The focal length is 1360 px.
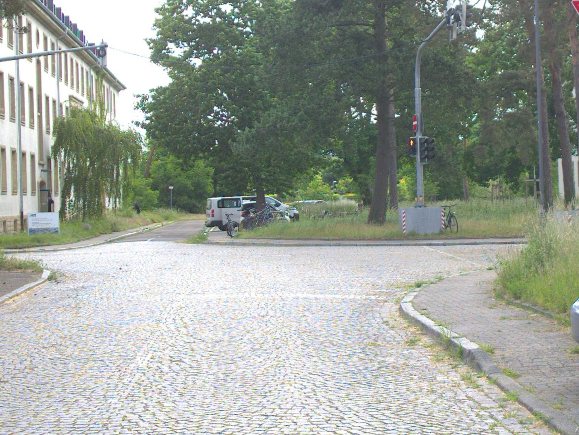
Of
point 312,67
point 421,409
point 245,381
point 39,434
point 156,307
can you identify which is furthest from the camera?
point 312,67

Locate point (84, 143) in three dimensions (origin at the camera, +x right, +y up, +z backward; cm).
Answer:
(-1140, 411, -7573)

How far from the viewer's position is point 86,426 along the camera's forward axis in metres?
9.38

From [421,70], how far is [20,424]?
41.1 m

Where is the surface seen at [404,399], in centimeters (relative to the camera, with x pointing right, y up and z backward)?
(89, -140, -1056)

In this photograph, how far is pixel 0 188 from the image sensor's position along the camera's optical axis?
58.8 metres

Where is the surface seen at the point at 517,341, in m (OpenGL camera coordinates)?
(2.26, -1.22, -13.51)

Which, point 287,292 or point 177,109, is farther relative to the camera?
point 177,109

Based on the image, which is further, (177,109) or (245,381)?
(177,109)

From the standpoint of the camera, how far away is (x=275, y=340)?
1493 centimetres

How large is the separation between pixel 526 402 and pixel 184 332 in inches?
251

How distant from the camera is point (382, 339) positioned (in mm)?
15113

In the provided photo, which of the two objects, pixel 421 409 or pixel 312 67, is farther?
pixel 312 67

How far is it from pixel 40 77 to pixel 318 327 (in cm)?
5628

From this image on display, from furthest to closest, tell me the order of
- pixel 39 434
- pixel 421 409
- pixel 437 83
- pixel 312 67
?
pixel 312 67 → pixel 437 83 → pixel 421 409 → pixel 39 434

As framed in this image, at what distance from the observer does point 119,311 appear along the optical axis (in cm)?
1938

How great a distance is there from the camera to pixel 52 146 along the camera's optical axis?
73668 mm

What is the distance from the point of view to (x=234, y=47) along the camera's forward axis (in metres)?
65.5

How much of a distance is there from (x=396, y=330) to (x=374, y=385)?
5.03m

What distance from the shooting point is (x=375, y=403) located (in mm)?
10349

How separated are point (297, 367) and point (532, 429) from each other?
3.60 meters

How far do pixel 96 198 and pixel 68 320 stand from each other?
199ft

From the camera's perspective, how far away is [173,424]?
9.30 metres
